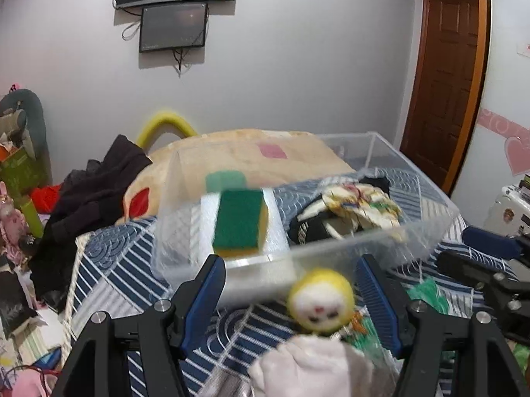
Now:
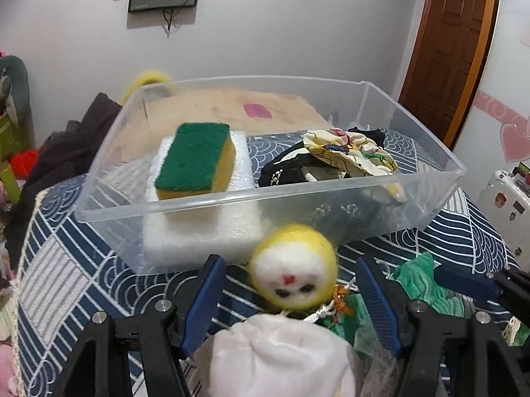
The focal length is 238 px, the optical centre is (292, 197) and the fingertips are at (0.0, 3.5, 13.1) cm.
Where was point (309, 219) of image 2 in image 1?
[330, 262]
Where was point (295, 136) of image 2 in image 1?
[313, 184]
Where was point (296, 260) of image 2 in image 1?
[323, 295]
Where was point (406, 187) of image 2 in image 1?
[409, 230]
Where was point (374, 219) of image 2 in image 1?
[383, 257]
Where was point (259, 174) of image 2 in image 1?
[287, 226]
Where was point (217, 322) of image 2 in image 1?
[264, 345]
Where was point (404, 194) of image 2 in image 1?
[407, 236]
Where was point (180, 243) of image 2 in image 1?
[233, 288]
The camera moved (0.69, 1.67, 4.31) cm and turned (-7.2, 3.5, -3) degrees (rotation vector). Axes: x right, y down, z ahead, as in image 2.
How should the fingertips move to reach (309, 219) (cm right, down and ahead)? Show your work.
Match in image 1: (330, 262)
Lens distortion: too large to triangulate
Depth ≈ 12.8 cm
Right of the camera = (x - centre x) * depth / focal length = (309 - 292) * 12.8 / 238 = 0.9 cm
Down from the camera = (y - centre y) * depth / focal length = (219 - 197) * 12.8 / 238 = 1.2 cm
Offset = (right, down, depth) - fingertips = (0.9, 1.2, 12.8) - (0.0, 3.5, 13.1) = (0.9, -2.3, -0.3) cm
Between the fingers? no
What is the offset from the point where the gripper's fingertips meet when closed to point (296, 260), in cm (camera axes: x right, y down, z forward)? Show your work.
Match in image 1: (323, 295)
Lens distortion: small
With the camera's turn undone = (323, 295) rotated by (7.2, -3.5, 3) degrees = (303, 262)
Shift in x = 303 - 296 = 7 px, too small to triangulate
Depth ≈ 10.8 cm
Right of the camera = (x - centre x) * depth / focal length = (296 - 292) * 10.8 / 238 = 0.2 cm
Down from the camera = (y - centre y) * depth / focal length = (260 - 197) * 10.8 / 238 = 2.9 cm
Offset = (right, down, depth) - fingertips = (0.2, 2.9, 10.8) - (0.0, 3.5, 13.1) = (0.2, -0.6, -2.3) cm
Between the fingers? maybe
